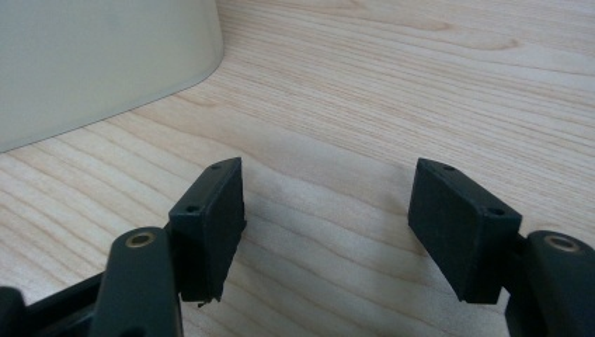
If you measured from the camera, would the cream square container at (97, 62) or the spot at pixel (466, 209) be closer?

The spot at pixel (466, 209).

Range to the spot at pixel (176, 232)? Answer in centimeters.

Approx. 6.4 cm.

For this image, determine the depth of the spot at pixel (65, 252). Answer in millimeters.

Approx. 103 mm.

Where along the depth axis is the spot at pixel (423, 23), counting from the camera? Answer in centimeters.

Approx. 16.2 cm.

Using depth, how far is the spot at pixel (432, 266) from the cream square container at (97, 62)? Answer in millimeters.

Approx. 138 mm.

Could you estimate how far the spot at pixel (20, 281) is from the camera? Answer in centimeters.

Approx. 9.8 cm.

